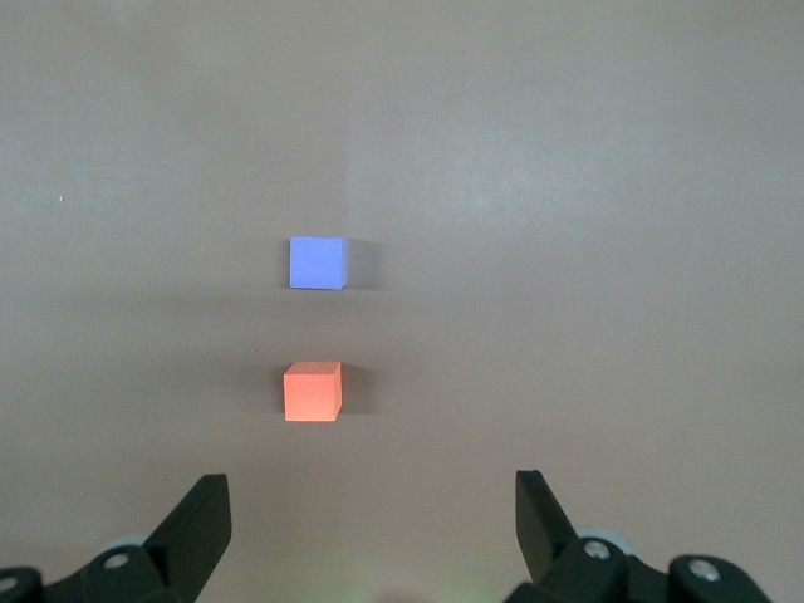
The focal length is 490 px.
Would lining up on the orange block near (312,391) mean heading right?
No.
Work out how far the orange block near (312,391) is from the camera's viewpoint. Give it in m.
Depth: 0.593 m.
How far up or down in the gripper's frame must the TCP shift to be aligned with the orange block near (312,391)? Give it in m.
You'd move 0.097 m down.
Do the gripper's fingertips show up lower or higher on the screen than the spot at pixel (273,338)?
The gripper's fingertips are lower in the shot.
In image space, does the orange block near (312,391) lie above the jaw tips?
Yes.
